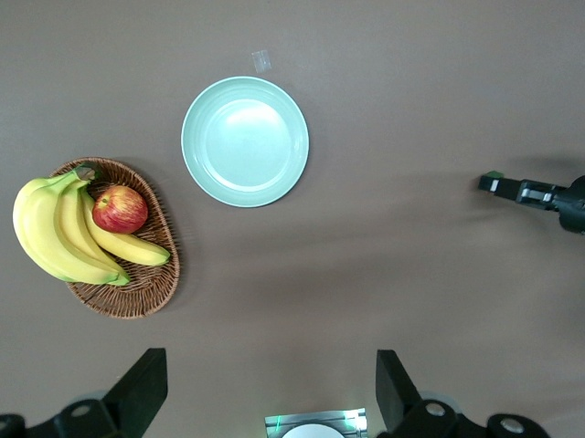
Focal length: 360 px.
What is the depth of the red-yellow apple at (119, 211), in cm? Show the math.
True size: about 7.1 cm
Edges: (113, 231), (128, 187)
Size in the image = sqrt((128 - 113)^2 + (231 - 187)^2) = 46 px
Distance from the camera = focal length * true size / size in the image = 360 * 7.1 / 46 = 55.6 cm
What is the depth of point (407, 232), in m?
0.588
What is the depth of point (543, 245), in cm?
58.6
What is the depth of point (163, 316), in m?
0.638
